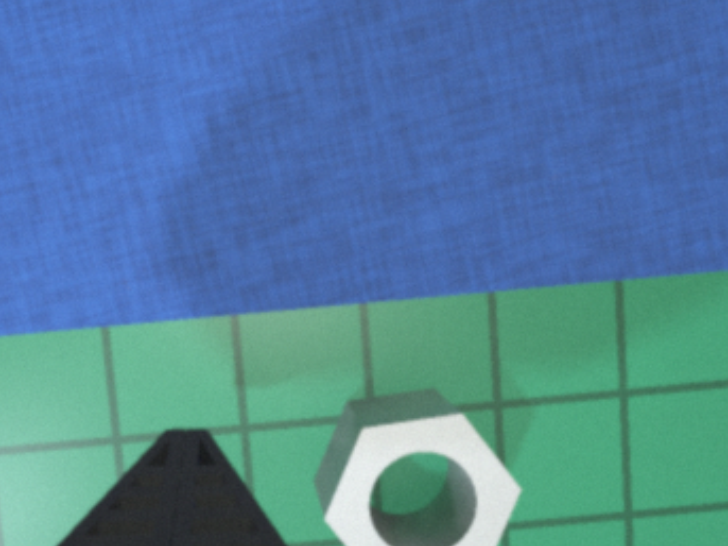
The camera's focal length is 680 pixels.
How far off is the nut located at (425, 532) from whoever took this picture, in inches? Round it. 7 in
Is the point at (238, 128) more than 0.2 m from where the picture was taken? no
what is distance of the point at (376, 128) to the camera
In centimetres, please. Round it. 17 cm
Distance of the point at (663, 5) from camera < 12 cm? no
